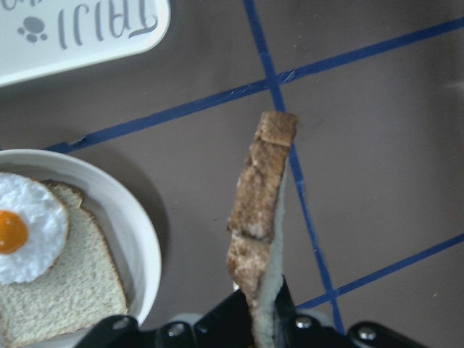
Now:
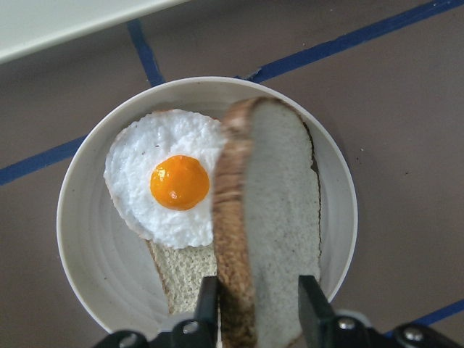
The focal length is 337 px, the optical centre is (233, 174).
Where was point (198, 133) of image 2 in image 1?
[19, 192]
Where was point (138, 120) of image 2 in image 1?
out of view
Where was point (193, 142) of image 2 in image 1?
[15, 199]
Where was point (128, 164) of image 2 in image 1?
out of view
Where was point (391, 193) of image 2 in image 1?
[202, 236]
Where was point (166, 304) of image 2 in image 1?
[4, 327]
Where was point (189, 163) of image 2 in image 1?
[10, 217]
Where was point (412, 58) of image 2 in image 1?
[215, 132]
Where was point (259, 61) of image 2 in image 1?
[84, 130]
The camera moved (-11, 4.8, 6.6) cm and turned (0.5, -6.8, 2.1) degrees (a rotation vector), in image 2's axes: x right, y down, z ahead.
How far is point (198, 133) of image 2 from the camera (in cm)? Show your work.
In image 1: (19, 192)
Lens distortion: small
Without the rotation = (19, 192) rotated by (-0.5, 6.8, -2.1) degrees = (72, 200)
Parallax in x = 72 − 198 = -126 px
Pixels from centre = 72 − 233 = -161 px
Depth = (focal length × move right − pixels from centre × move ahead) ÷ parallax = (337 × (-11) − (-161) × 6.6) ÷ (-126) = (-3707 − (-1062.6)) ÷ (-126) = -2644.4 ÷ (-126) = 21.0 cm
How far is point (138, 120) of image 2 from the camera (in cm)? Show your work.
In image 1: out of view, so can't triangulate
Depth ≈ 21.4 cm
